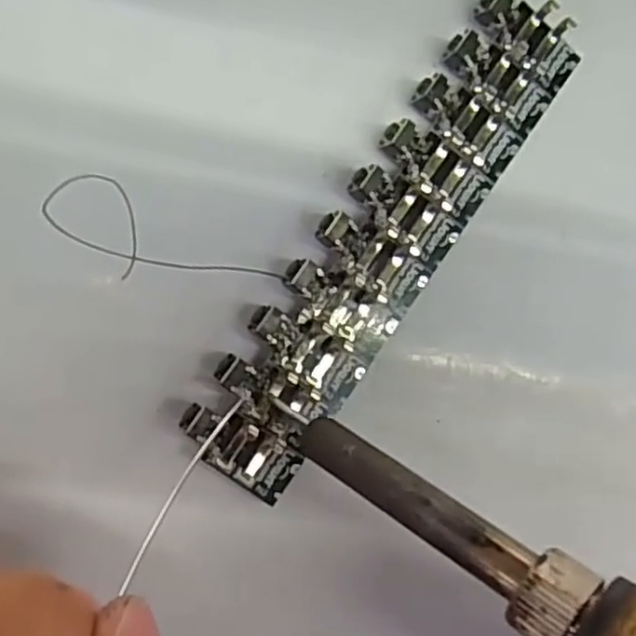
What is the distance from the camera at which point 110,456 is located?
0.454ft

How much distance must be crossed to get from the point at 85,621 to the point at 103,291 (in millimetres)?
64

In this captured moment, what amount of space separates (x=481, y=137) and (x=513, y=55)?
0.059 ft

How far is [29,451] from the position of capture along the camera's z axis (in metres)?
0.137

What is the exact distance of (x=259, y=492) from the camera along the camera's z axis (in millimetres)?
140

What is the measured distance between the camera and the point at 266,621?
0.455 ft

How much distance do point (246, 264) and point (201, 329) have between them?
0.015 m

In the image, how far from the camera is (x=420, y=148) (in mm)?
148

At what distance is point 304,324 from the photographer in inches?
5.58

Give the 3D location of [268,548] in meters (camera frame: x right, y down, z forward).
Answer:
(-0.009, 0.044, 0.140)

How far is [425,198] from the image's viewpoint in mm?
148

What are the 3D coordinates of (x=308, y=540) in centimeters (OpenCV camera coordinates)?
(-0.2, 4.3, 14.1)

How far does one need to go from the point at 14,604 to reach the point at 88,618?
0.018m

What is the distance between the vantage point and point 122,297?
5.52 inches

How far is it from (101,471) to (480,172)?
0.094m

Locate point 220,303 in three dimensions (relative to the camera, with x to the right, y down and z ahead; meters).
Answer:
(-0.019, -0.003, 0.143)

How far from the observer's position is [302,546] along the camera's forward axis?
14.1 cm

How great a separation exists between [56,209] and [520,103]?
0.306 ft
